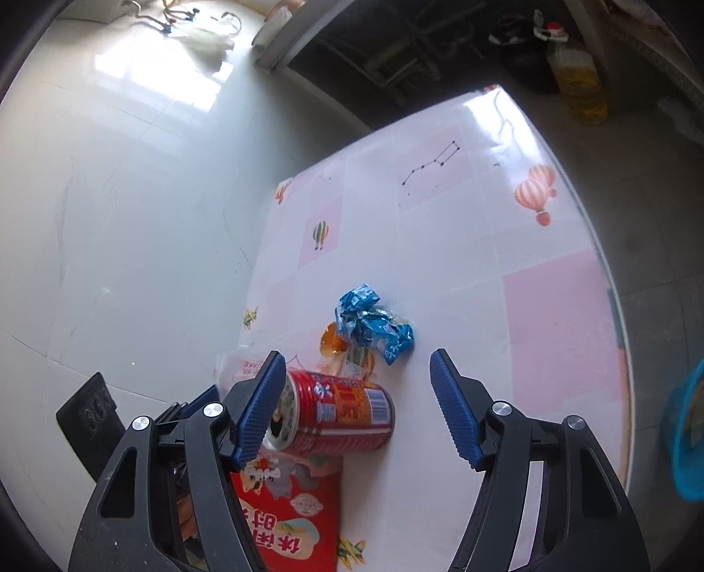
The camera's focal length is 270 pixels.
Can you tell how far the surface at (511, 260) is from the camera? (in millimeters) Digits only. 165
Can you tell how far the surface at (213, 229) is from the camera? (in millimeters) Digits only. 539
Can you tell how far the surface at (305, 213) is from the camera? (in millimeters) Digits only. 441
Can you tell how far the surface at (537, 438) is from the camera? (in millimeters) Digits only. 59
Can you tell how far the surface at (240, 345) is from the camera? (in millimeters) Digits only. 466
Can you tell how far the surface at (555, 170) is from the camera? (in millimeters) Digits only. 152
